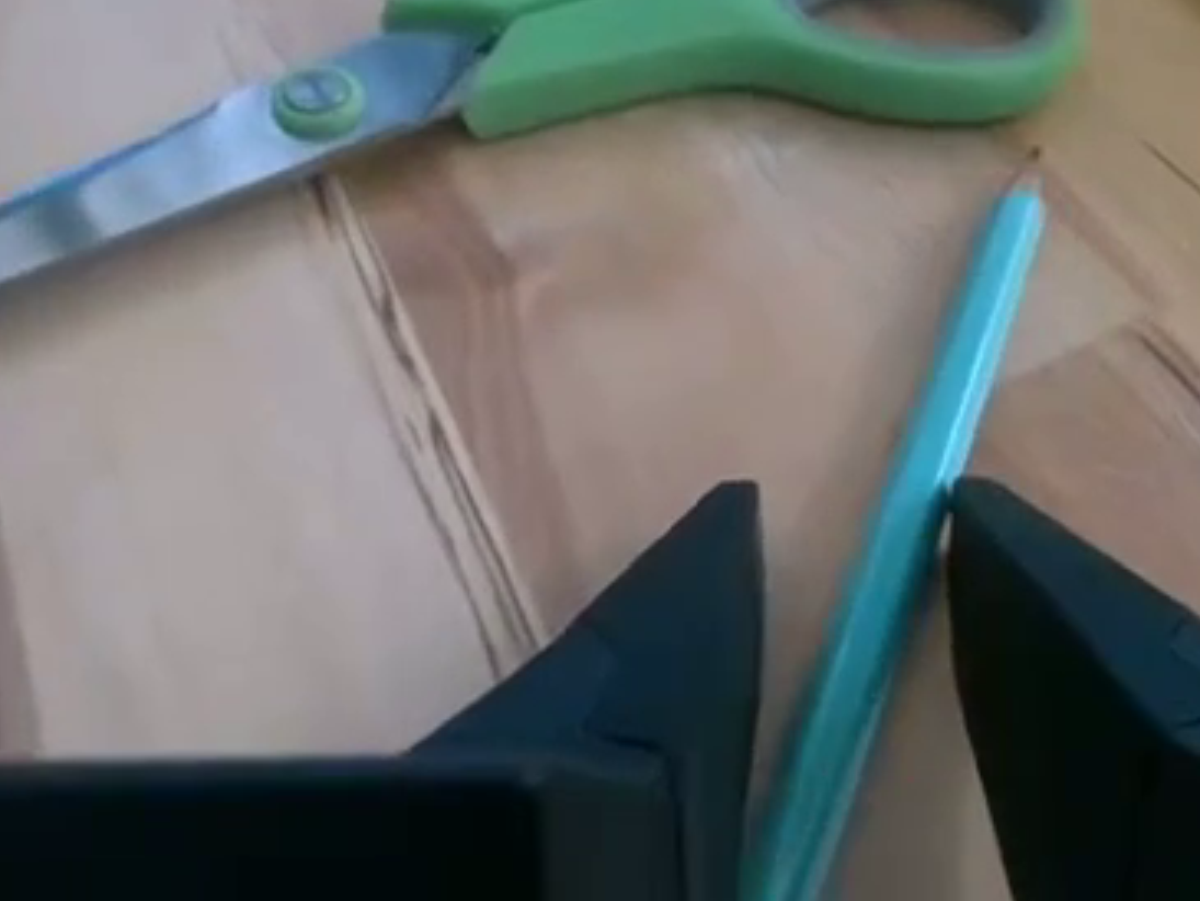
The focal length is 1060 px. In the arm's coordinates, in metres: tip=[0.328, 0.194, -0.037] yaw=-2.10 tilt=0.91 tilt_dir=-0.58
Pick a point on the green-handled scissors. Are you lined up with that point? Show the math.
Green-handled scissors: at (655, 18)
Spot straight below the gripper: (847, 524)
Offset right in the picture ≈ -0.022 m
Offset up in the picture ≈ 0.068 m
Picture right, in the arm's axes = (cos(yaw), sin(yaw)) = (cos(-2.10), sin(-2.10)) = (-0.505, -0.863)
Picture up, in the arm's axes = (-sin(yaw), cos(yaw)) = (0.863, -0.505)
Move = offset right · picture right + offset up · picture up = -0.022 · (-0.505, -0.863) + 0.068 · (0.863, -0.505) = (0.070, -0.015) m
New position = tip + move = (0.328, 0.194) + (0.070, -0.015) = (0.398, 0.179) m
Length of the move = √(0.070² + (-0.015)²) = 0.072 m
Lined up (within 0.02 m)? 0.072 ≥ 0.02, so no
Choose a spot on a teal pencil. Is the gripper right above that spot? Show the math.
Teal pencil: at (938, 422)
Spot straight below the gripper: (847, 524)
Offset right in the picture ≈ 0.010 m
Offset up in the picture ≈ 0.009 m
Picture right, in the arm's axes = (cos(yaw), sin(yaw)) = (cos(-2.10), sin(-2.10)) = (-0.505, -0.863)
Picture up, in the arm's axes = (-sin(yaw), cos(yaw)) = (0.863, -0.505)
Move = offset right · picture right + offset up · picture up = 0.010 · (-0.505, -0.863) + 0.009 · (0.863, -0.505) = (0.003, -0.013) m
New position = tip + move = (0.328, 0.194) + (0.003, -0.013) = (0.331, 0.181) m
Length of the move = √(0.003² + (-0.013)²) = 0.013 m
Lined up (within 0.02 m)? 0.013 < 0.02, so yes
